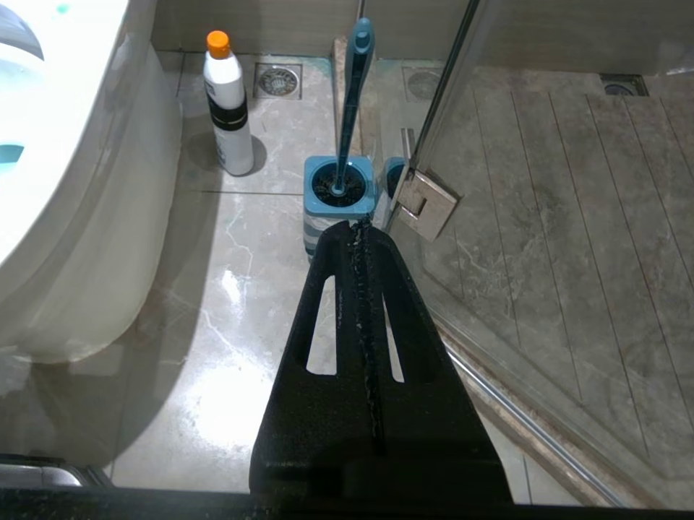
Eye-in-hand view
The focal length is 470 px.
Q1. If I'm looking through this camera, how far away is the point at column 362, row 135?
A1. 845 mm

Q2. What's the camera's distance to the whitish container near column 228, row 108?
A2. 680 mm

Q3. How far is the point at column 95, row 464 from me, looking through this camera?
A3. 602 mm

